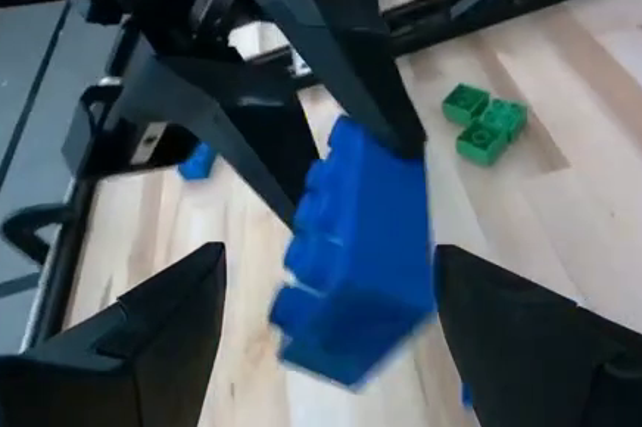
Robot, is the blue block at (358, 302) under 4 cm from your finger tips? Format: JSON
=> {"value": true}
